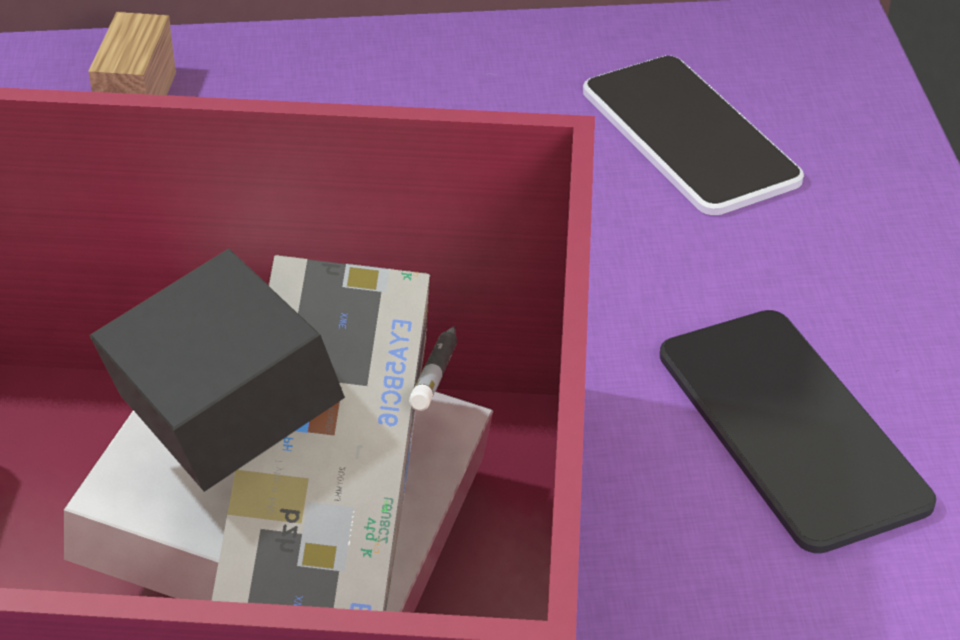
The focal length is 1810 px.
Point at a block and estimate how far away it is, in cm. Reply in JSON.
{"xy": [135, 56], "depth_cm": 107.8}
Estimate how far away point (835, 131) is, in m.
1.100
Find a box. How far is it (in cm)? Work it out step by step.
Pixel: (218, 367)
Edge pixels: (140, 418), (297, 313)
Apparent span = sqrt((297 - 140)**2 + (418 - 313)**2) = 189 px
Physical span ~ 7.9 cm
Depth = focal length * physical span / apparent span = 1810 * 7.9 / 189 = 75.7 cm
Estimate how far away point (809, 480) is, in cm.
87.1
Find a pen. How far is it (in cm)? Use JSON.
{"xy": [433, 370], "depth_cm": 76.6}
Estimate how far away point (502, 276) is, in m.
0.871
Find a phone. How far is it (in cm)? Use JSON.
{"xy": [797, 431], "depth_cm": 89.6}
